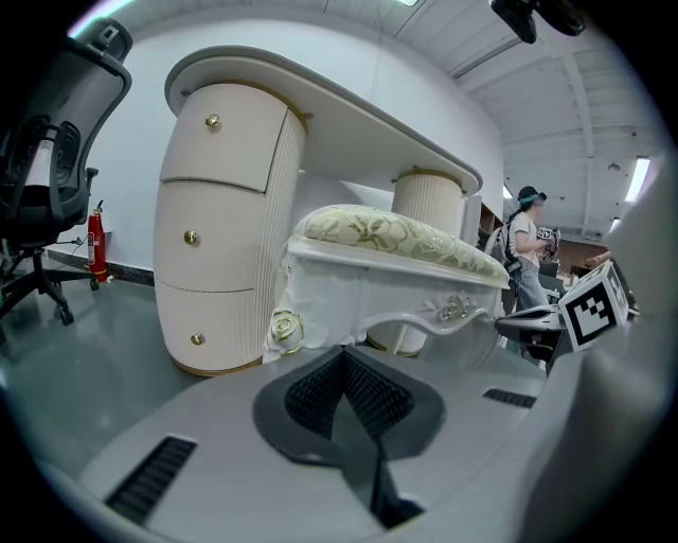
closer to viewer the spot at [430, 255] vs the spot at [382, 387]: The spot at [382, 387].
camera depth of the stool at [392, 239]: 9.8 centimeters.
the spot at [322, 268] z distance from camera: 9.2 centimeters.
